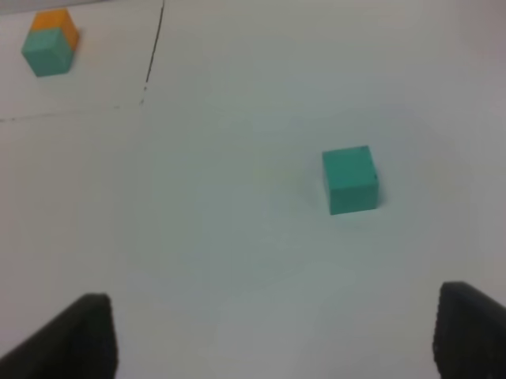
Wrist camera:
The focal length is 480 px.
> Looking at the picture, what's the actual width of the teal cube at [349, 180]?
roughly 0.042 m
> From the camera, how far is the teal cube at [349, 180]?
Close to 0.395 m.
